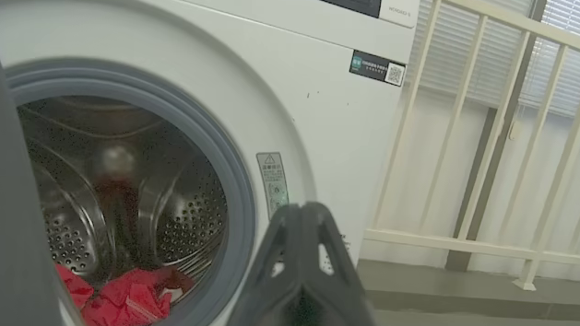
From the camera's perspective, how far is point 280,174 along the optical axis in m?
0.496

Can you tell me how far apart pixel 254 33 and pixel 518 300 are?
5.487ft

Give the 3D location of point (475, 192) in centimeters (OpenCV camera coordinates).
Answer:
(73.2, 12.2, 175.8)

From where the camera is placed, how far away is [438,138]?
5.500 feet

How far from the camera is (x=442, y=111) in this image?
65.54 inches

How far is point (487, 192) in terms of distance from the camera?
178.4 cm

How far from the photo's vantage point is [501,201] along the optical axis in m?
1.819

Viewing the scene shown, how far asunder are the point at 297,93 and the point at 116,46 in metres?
0.176

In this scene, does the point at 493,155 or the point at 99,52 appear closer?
the point at 99,52

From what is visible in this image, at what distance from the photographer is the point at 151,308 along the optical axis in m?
0.541

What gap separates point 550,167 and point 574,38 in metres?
0.525

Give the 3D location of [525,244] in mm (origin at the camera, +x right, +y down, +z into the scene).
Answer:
(1009, 353, 1894)

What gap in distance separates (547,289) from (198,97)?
192.2cm

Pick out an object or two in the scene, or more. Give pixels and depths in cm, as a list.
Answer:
- machine (310, 53): 46.3 cm

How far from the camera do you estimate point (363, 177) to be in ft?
1.655

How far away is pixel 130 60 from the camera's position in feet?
1.401

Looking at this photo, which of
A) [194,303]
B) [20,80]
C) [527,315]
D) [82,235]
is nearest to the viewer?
[20,80]

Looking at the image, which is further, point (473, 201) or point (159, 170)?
point (473, 201)
